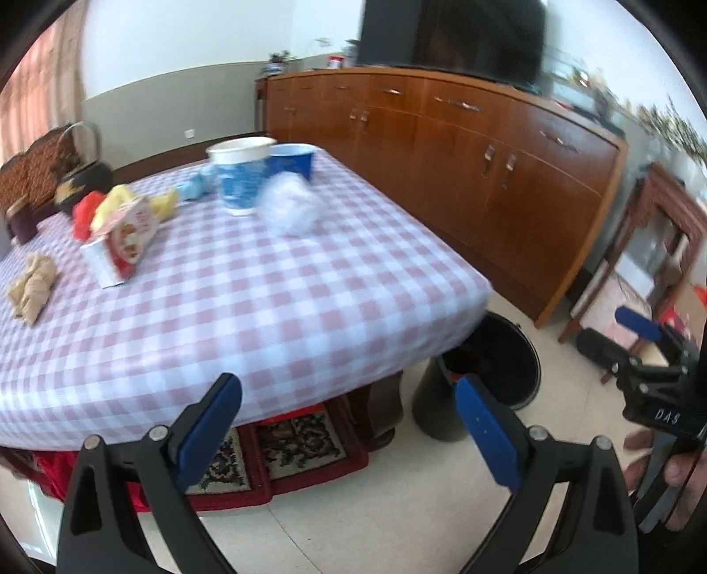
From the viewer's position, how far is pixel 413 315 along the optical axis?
20.4 centimetres

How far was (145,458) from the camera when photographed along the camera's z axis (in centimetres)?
5.1

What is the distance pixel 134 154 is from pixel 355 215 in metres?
2.661

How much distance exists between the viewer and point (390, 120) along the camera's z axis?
40.19 inches

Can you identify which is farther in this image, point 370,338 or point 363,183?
point 363,183

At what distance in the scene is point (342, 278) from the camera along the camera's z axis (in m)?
0.217

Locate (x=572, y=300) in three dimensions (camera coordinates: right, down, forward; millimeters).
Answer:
(1149, -2, 1015)

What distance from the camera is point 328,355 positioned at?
0.183m

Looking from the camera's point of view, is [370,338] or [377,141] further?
[377,141]

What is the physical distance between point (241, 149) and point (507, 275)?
0.994 metres

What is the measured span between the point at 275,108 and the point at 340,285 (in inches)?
86.64

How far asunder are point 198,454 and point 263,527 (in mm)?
518

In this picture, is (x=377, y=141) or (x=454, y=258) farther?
(x=377, y=141)

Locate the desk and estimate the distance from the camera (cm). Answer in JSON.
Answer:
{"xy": [283, 318], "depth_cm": 18.1}

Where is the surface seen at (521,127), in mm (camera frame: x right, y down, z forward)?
(580, -573, 610)

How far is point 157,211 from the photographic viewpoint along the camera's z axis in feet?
0.894

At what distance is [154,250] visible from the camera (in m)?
0.236

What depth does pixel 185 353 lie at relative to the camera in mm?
154
